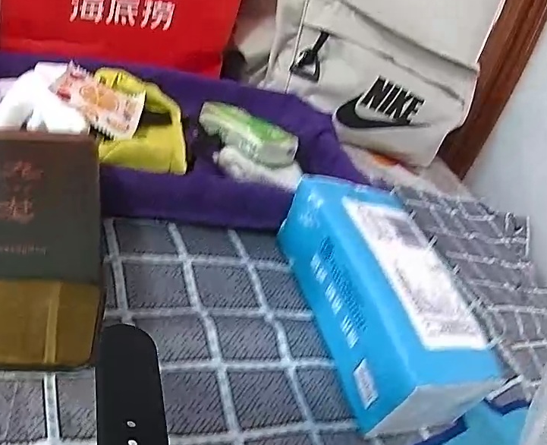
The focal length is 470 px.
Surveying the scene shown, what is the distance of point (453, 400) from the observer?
9.31 inches

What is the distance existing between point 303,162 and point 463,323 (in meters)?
0.235

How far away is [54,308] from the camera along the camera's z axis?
163 millimetres

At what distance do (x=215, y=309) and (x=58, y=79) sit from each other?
0.187m

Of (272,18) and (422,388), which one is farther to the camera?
(272,18)

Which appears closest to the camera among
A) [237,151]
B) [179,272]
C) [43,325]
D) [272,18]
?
[43,325]

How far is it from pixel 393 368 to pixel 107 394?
0.485 feet

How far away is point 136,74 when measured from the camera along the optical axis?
1.421ft

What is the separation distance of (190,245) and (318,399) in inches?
4.90

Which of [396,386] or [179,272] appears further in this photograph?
[179,272]

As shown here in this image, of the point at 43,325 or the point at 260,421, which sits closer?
the point at 43,325

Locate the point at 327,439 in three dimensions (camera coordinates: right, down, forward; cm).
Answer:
(3.2, 10.7, 22.1)

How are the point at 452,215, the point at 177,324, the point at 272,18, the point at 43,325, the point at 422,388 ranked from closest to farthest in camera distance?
the point at 43,325 → the point at 422,388 → the point at 177,324 → the point at 272,18 → the point at 452,215

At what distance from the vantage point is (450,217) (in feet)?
1.781

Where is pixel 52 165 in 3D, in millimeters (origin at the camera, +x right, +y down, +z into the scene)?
(-104, -32, 210)

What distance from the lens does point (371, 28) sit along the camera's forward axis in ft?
1.675

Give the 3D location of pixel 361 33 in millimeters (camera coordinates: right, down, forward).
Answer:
(112, -220, 505)

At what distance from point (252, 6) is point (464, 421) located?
0.462 meters

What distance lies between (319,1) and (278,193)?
0.284 metres

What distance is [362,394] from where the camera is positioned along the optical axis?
23.8 cm

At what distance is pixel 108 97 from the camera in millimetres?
304

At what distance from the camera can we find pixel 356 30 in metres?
0.503

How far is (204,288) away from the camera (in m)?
0.272
